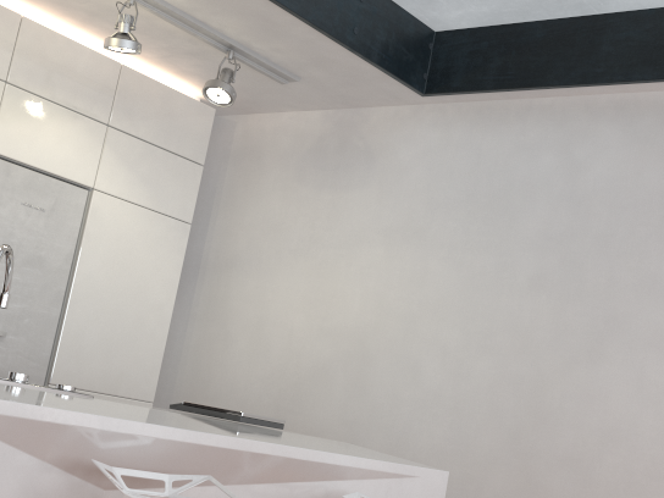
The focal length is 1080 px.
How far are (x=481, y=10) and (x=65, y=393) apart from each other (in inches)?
97.8

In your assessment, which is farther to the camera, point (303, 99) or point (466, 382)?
point (303, 99)

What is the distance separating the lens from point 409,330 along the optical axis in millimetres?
4826

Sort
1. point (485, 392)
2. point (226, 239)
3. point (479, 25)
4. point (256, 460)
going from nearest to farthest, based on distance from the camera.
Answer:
point (256, 460)
point (485, 392)
point (479, 25)
point (226, 239)

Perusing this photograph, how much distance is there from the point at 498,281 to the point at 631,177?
70 centimetres

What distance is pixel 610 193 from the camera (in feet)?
14.3

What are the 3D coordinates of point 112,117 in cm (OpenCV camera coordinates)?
(-103, -62, 511)

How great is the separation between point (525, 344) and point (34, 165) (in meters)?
2.27

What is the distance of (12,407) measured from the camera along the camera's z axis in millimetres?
2532

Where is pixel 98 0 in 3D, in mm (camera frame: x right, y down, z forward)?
(-979, -1040, 4551)

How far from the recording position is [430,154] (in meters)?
5.00

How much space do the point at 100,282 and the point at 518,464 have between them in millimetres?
2106

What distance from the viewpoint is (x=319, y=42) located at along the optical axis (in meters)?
4.53

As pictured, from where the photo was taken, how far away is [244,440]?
3126mm

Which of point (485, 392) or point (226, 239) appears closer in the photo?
point (485, 392)

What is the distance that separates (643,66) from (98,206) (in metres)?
2.51

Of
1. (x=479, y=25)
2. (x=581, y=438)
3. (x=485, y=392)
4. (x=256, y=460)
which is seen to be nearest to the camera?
(x=256, y=460)

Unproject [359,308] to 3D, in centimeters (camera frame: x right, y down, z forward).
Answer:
(13, 28, 503)

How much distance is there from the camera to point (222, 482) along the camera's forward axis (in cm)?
317

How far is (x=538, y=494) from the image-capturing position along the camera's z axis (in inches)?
167

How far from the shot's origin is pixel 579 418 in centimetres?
422

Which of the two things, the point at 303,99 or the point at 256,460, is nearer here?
the point at 256,460

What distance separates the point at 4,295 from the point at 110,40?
1.32 m
